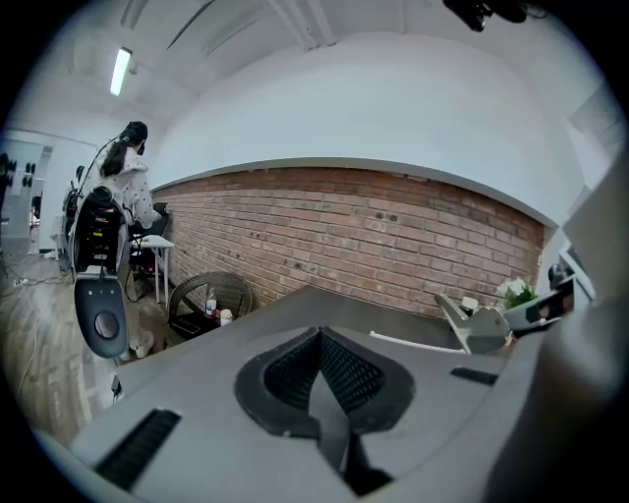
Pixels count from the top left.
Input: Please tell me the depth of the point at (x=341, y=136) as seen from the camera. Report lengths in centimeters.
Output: Roughly 62.2 cm
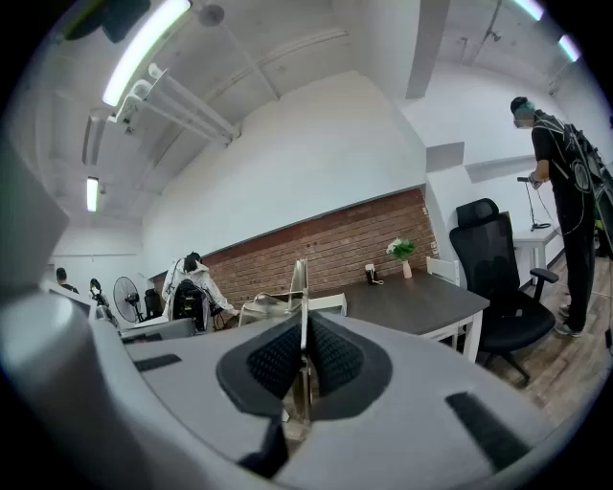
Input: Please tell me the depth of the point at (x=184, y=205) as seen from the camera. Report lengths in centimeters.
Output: Roughly 184.9 cm
